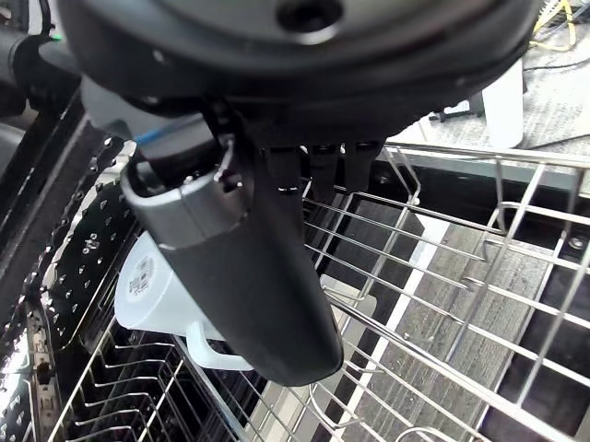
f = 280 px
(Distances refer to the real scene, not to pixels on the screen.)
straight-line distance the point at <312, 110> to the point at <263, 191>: 22 mm
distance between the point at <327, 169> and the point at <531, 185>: 128 mm
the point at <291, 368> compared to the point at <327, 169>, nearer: the point at <291, 368>
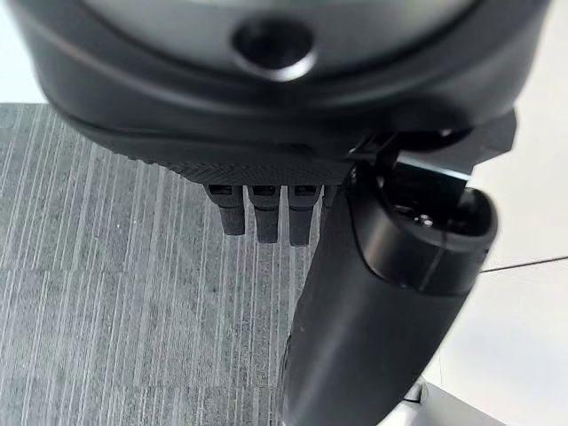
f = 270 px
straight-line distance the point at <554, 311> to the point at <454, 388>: 235 mm
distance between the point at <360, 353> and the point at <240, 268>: 498 mm
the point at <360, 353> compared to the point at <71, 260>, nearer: the point at <360, 353>
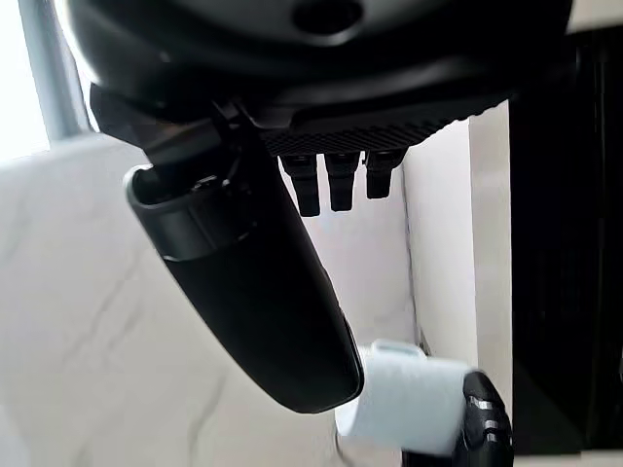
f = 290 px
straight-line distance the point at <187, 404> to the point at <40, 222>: 670 mm
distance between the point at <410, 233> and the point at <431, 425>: 686 mm
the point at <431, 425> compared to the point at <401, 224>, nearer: the point at <431, 425>
